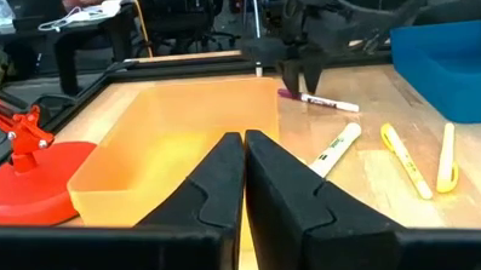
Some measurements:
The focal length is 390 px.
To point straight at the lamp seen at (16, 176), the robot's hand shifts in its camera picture down.
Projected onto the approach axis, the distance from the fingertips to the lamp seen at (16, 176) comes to 28 centimeters.
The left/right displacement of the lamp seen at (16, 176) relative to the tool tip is 23 centimeters to the left.
